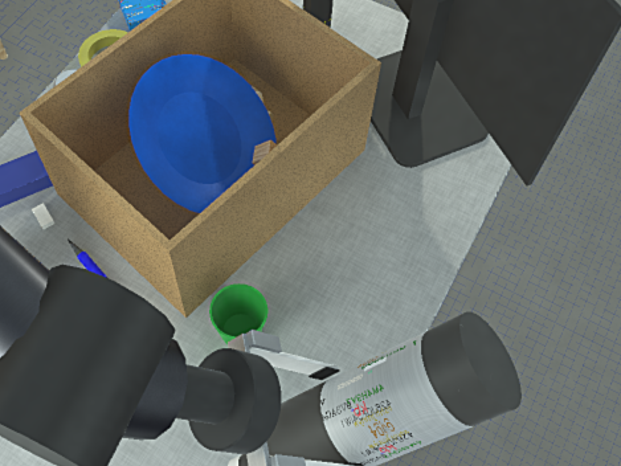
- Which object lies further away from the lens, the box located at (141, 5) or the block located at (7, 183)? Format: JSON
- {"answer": "box"}
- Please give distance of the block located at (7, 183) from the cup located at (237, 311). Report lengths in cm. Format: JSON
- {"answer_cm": 41.6}
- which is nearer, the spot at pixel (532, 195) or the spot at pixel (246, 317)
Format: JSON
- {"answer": "spot at pixel (246, 317)"}
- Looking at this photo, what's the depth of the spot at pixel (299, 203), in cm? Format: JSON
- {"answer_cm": 117.5}
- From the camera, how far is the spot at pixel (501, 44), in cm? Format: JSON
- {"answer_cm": 98.7}
